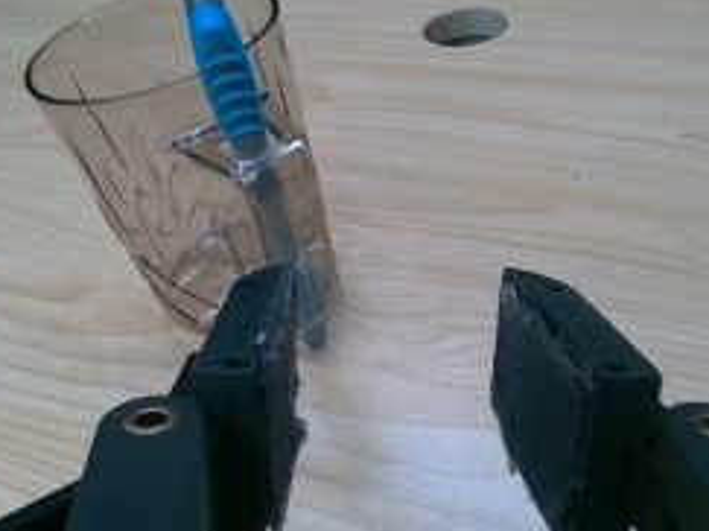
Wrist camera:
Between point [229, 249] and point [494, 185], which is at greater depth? Point [494, 185]
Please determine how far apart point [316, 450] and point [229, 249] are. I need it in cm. About 7.0 cm
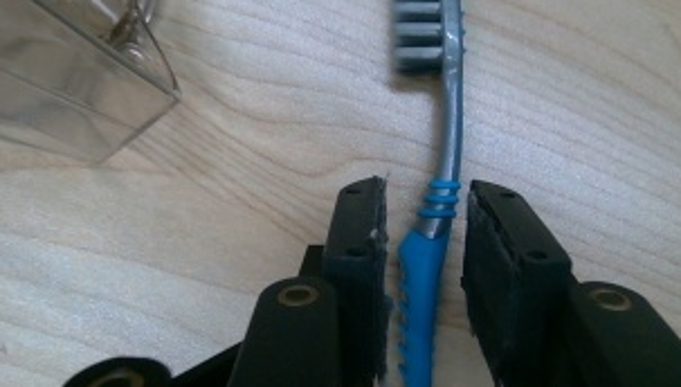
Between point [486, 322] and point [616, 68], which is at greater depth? Point [616, 68]
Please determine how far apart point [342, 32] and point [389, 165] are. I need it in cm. About 3.7 cm
